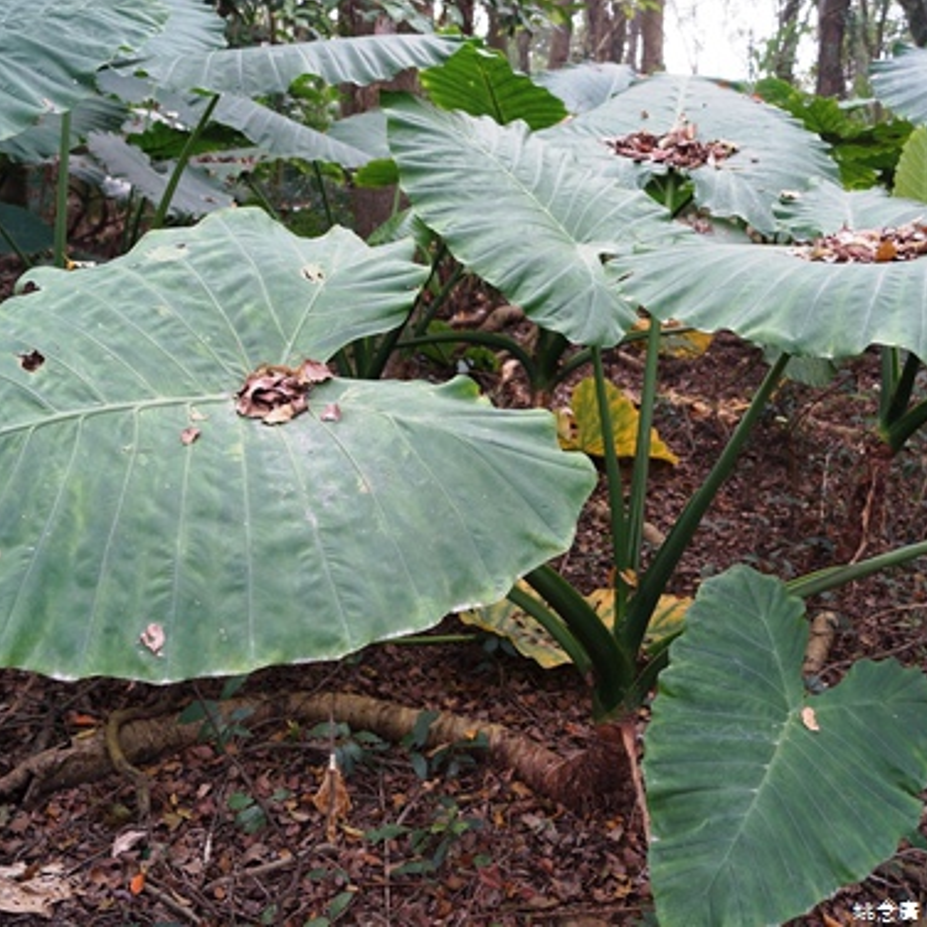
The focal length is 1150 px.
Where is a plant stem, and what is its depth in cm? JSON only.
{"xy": [696, 514], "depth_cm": 142.7}
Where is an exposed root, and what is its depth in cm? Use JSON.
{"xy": [319, 708], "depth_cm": 169.0}
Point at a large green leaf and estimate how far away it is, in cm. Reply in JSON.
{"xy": [183, 477], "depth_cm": 100.8}
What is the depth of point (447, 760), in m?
1.625
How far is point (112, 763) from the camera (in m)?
1.570
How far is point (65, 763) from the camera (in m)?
1.544
